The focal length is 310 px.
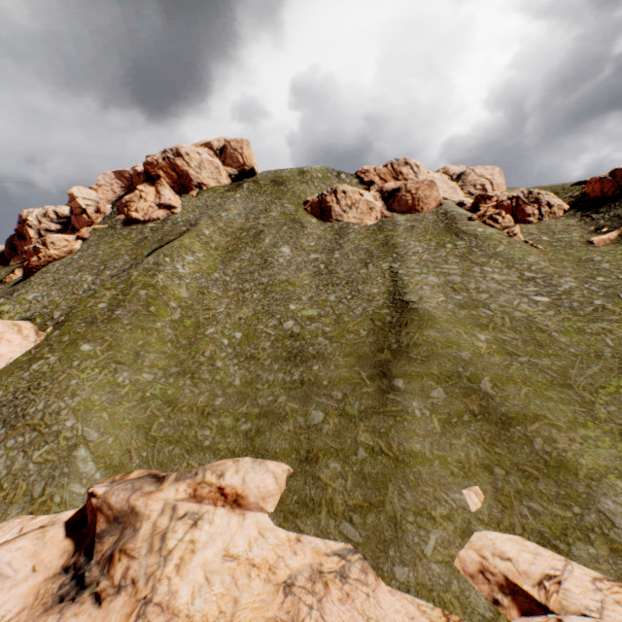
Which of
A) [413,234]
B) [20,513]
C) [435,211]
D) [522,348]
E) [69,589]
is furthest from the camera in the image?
[435,211]

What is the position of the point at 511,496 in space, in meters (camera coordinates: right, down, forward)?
(10.11, 9.33, 15.66)

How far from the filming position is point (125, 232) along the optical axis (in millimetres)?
64500

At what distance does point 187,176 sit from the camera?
236ft

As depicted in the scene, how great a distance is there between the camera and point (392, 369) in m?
24.4

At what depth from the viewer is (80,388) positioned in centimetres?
2627

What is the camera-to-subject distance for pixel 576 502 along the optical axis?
14.7 metres

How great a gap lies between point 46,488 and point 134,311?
20.0m

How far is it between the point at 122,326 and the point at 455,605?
3519 centimetres

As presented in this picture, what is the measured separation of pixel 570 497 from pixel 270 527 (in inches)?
592

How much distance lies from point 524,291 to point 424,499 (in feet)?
80.9

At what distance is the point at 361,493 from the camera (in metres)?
17.1

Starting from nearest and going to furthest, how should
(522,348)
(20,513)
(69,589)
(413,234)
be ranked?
(69,589) → (20,513) → (522,348) → (413,234)

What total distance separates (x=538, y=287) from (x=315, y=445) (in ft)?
90.5

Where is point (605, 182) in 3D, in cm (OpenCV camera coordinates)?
(4280, -1868, 4512)

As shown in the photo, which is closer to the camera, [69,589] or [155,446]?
[69,589]

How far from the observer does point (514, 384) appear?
21.2 meters

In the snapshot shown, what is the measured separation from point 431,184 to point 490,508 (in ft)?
166

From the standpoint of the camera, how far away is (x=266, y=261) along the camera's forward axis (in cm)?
4559

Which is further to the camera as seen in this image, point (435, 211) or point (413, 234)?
point (435, 211)

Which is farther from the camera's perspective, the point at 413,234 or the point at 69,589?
the point at 413,234

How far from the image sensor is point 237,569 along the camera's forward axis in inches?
549

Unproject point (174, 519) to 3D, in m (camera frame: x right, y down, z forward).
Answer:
(-7.15, 10.91, 16.28)
